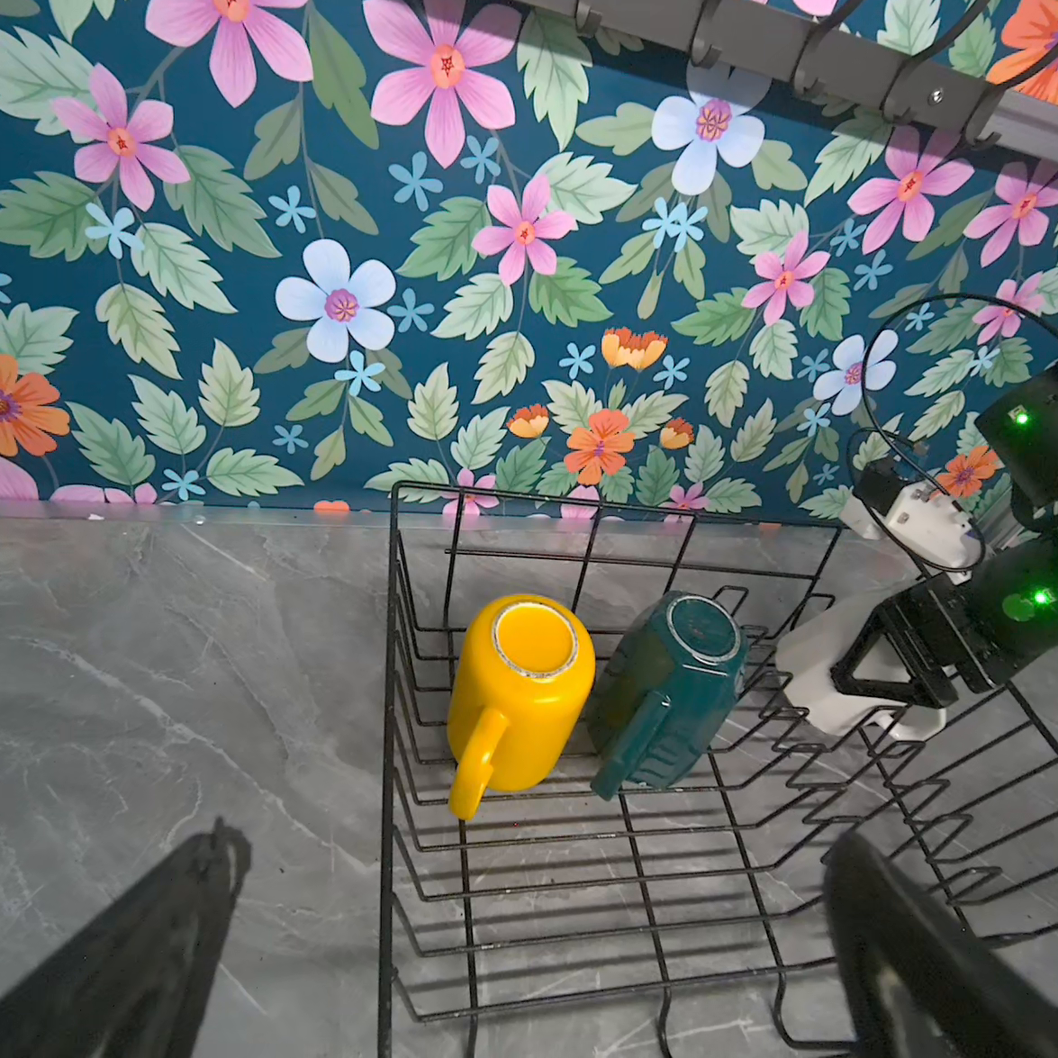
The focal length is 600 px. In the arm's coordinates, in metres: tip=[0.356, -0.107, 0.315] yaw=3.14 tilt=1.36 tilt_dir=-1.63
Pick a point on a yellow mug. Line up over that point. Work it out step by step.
Yellow mug: at (524, 669)
Where the gripper would land: below the picture
Offset right in the picture ~ 0.041 m
Offset up in the picture ~ 0.174 m
Picture right, in the arm's axes = (cos(yaw), sin(yaw)) = (cos(3.14), sin(3.14)) = (-1.000, 0.002)
Picture up, in the arm's axes = (-sin(yaw), cos(yaw)) = (-0.002, -1.000)
Move = offset right * picture right + offset up * picture up = 0.041 * (-1.000, 0.002) + 0.174 * (-0.002, -1.000) = (-0.041, -0.174) m
Target = tip + move = (0.356, -0.107) + (-0.041, -0.174) = (0.315, -0.281) m
Length of the move = sqrt((-0.041)**2 + (-0.174)**2) = 0.179 m
Lined up before moving (within 0.02 m)? 0.179 >= 0.02, so no
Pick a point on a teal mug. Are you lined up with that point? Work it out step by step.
Teal mug: at (663, 700)
Where the gripper would land: below the picture
Offset right in the picture ~ 0.127 m
Offset up in the picture ~ 0.174 m
Picture right, in the arm's axes = (cos(yaw), sin(yaw)) = (cos(3.14), sin(3.14)) = (-1.000, 0.002)
Picture up, in the arm's axes = (-sin(yaw), cos(yaw)) = (-0.002, -1.000)
Move = offset right * picture right + offset up * picture up = 0.127 * (-1.000, 0.002) + 0.174 * (-0.002, -1.000) = (-0.127, -0.174) m
Target = tip + move = (0.356, -0.107) + (-0.127, -0.174) = (0.229, -0.281) m
Length of the move = sqrt((-0.127)**2 + (-0.174)**2) = 0.215 m
Lined up (within 0.02 m)? 0.215 >= 0.02, so no
